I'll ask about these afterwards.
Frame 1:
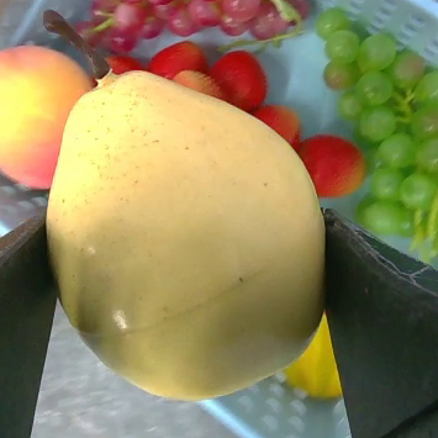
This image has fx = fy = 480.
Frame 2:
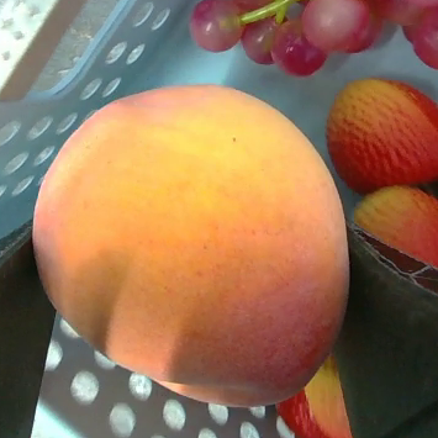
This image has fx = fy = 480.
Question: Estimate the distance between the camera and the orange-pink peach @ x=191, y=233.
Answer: ~9.2 cm

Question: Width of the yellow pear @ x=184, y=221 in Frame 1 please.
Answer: ~6.8 cm

